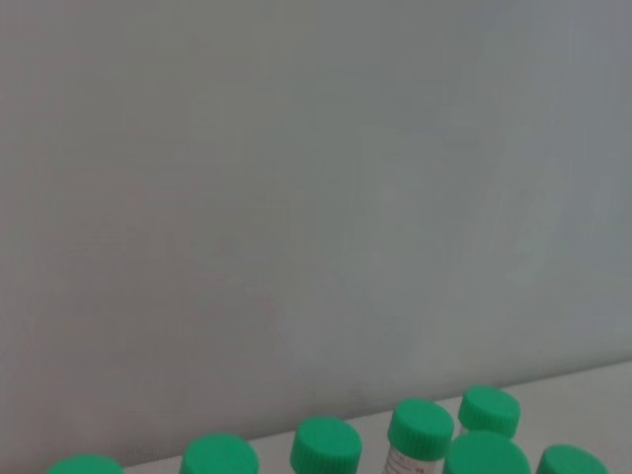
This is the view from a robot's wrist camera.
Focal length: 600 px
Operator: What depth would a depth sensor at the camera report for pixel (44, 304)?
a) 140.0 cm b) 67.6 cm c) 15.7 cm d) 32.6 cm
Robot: d
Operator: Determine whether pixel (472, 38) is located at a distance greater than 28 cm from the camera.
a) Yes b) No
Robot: a
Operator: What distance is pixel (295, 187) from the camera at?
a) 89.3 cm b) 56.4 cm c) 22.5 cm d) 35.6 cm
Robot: d
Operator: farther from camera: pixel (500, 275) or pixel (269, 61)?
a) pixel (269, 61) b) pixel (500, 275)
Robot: b
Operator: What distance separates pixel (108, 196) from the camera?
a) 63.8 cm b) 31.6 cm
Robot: b
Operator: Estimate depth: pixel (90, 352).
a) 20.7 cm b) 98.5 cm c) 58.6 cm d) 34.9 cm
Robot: d
